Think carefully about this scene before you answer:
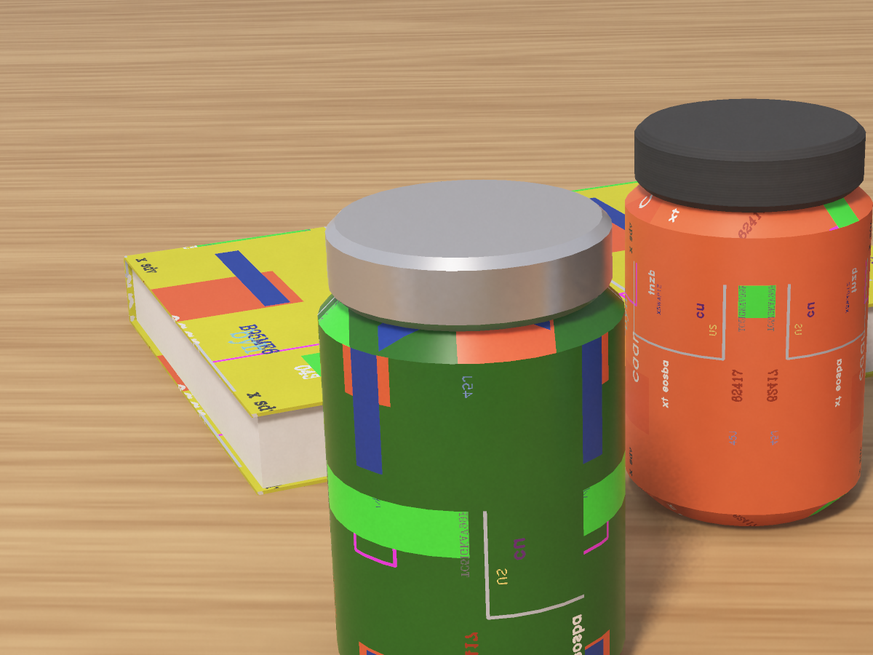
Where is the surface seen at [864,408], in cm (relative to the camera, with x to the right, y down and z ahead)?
(12.3, 2.3, 55.0)

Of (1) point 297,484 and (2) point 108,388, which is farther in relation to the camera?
(2) point 108,388

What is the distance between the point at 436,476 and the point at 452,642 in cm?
3.7

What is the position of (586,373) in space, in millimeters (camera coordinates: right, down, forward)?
(30, 9, 377)

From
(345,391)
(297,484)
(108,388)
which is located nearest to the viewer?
(345,391)

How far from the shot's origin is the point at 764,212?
0.45 m

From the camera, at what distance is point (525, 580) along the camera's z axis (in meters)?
0.38

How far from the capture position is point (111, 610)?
45.1 centimetres

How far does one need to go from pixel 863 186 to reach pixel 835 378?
12.25 inches

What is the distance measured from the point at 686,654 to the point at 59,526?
17.1cm

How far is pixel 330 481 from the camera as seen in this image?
40.1 centimetres

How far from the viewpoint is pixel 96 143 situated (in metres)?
0.87

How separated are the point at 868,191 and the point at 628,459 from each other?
299 mm

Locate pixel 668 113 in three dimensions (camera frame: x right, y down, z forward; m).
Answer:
(0.059, -0.054, 0.483)

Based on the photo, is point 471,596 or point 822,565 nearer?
point 471,596

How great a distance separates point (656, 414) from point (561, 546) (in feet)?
0.33

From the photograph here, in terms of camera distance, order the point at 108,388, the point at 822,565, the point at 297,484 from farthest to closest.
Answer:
1. the point at 108,388
2. the point at 297,484
3. the point at 822,565

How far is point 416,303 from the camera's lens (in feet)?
1.21

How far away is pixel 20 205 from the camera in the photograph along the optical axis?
0.78m

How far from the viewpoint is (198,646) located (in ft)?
1.42

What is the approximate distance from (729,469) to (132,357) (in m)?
0.22

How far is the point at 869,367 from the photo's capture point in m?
0.57

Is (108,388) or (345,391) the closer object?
(345,391)
